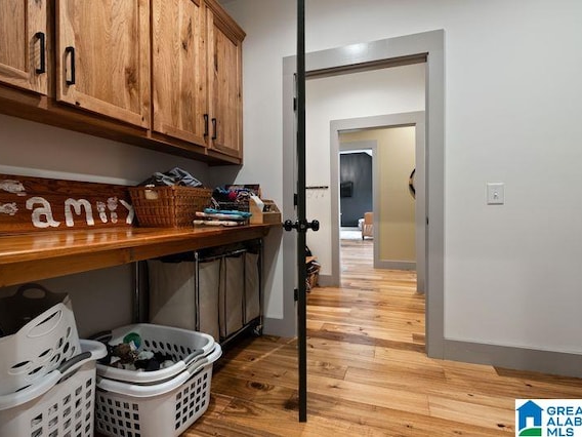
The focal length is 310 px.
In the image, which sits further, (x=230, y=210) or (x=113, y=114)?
(x=230, y=210)

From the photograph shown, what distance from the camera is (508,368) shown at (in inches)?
71.8

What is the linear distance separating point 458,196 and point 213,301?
62.8 inches

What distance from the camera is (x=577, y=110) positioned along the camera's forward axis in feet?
5.63

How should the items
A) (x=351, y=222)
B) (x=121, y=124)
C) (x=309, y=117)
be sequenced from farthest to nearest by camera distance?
1. (x=351, y=222)
2. (x=309, y=117)
3. (x=121, y=124)

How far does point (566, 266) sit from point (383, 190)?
10.6ft

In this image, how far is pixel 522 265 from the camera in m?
1.82

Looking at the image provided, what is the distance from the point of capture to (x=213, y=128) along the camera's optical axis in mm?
2009

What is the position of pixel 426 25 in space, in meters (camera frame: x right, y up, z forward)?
(0.85, 1.21, 1.95)

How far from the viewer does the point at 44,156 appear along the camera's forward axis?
4.49 feet

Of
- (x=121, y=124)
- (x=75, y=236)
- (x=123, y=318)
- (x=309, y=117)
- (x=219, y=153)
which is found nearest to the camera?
(x=75, y=236)

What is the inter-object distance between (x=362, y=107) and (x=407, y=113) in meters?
0.54

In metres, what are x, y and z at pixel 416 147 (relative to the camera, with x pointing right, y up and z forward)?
(1.52, 0.87, 3.78)

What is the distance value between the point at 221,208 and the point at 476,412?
171 cm

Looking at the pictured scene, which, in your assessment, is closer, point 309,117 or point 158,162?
point 158,162

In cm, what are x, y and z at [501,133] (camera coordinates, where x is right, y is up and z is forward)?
(123, 50, 183)

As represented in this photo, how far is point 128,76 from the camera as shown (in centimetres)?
142

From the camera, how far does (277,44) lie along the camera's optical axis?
7.48 feet

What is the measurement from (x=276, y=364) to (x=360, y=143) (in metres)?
4.29

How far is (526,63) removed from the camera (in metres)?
1.78

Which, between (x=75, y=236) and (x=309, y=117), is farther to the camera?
(x=309, y=117)

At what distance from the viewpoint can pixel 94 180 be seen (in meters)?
1.60

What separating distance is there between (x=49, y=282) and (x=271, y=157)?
4.99 ft
